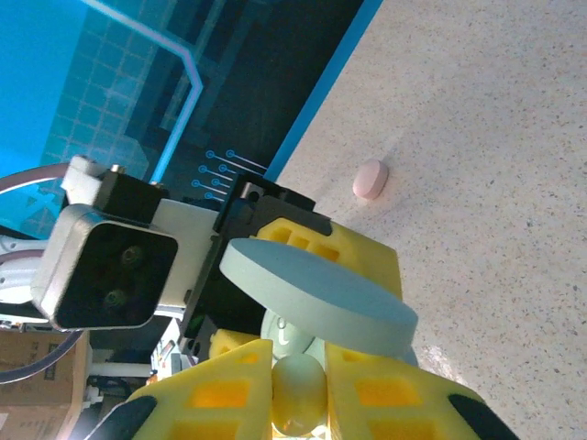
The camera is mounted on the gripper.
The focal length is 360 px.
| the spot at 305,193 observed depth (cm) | 67 |
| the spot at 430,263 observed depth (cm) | 43 |
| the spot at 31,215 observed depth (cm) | 70 |
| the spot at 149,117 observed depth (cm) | 67 |
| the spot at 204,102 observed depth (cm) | 70 |
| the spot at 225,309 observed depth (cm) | 18 |
